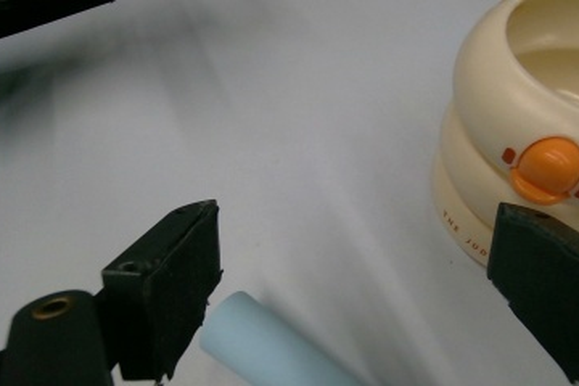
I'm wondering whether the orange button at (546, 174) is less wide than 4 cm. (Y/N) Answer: Y
